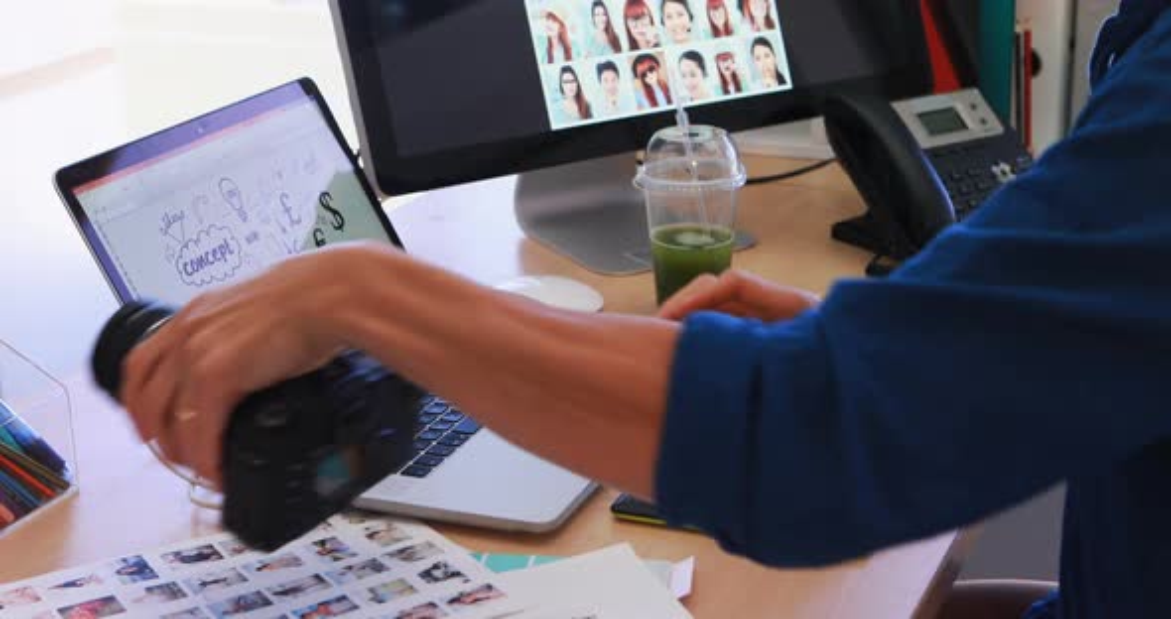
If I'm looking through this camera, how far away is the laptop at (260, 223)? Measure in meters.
1.632 m
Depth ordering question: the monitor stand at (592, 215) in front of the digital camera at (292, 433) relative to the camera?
no
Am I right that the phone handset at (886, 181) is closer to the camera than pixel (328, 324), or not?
no
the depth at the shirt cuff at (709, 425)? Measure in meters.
1.152 m
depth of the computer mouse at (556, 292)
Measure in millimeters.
1771 mm
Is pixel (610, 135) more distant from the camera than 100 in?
no
